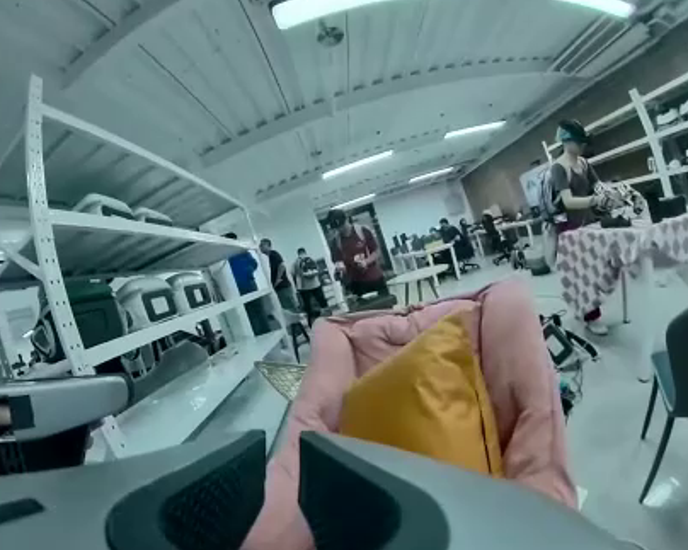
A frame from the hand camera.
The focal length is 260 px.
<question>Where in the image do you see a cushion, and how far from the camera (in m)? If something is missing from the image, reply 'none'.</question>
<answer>column 428, row 390, 0.389 meters</answer>
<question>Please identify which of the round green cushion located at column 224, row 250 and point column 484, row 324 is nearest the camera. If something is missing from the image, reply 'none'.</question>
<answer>none</answer>
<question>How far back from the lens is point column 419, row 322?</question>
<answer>~0.714 meters</answer>
